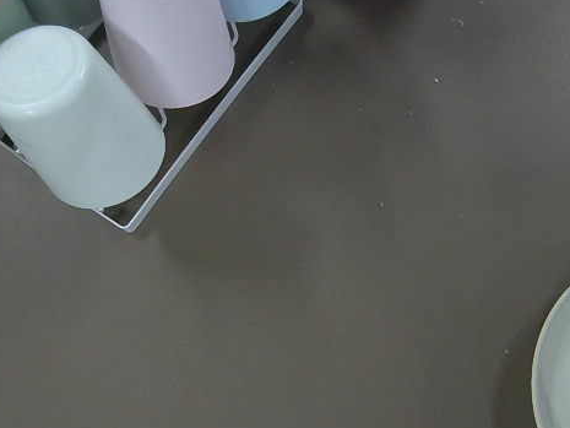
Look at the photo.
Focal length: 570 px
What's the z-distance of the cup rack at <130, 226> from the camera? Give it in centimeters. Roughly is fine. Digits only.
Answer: 42
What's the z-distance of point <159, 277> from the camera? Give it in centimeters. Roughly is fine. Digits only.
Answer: 42
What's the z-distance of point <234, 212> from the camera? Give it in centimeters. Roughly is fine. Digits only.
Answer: 43
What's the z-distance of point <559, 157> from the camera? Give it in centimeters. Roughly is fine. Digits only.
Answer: 43
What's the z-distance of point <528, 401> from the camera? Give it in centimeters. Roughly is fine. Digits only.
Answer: 39
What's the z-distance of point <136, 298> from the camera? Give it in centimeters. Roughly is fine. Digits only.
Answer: 42
